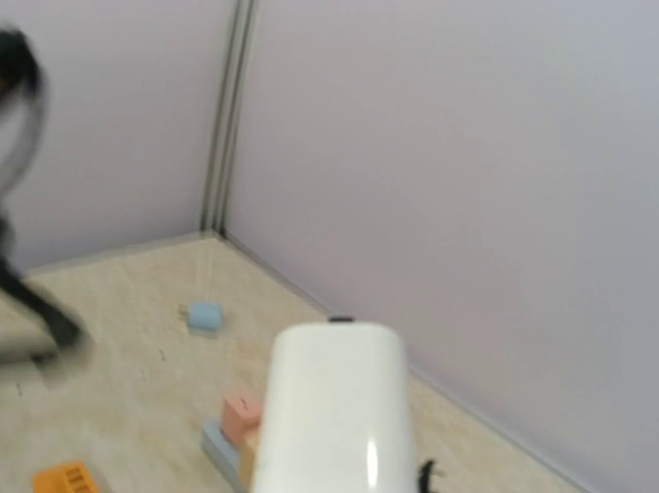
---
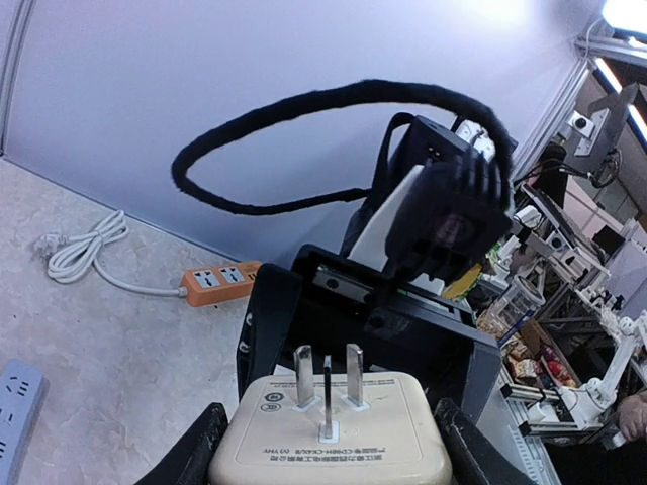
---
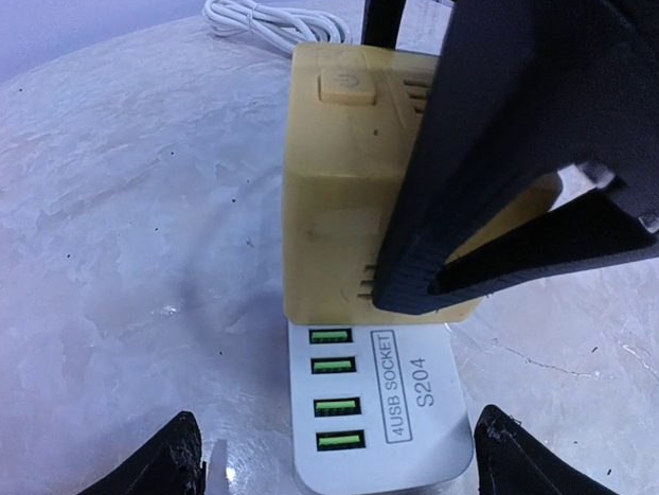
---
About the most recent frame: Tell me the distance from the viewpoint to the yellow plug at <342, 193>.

I'd say 66 mm.

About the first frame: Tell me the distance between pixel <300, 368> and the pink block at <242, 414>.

The distance is about 413 mm.

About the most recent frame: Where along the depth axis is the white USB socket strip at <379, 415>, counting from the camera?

It's about 92 mm away.

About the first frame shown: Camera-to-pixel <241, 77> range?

Approximately 861 mm.

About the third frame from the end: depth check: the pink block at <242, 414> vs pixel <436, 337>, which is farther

I think pixel <436, 337>.

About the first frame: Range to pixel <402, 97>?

669 mm or so.

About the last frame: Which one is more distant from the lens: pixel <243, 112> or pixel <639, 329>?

Pixel <243, 112> is the more distant one.

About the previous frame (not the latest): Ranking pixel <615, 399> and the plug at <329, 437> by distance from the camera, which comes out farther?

I think pixel <615, 399>.

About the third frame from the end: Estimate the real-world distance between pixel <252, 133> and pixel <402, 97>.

307 mm

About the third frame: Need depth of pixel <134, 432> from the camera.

Estimated at 107 mm.

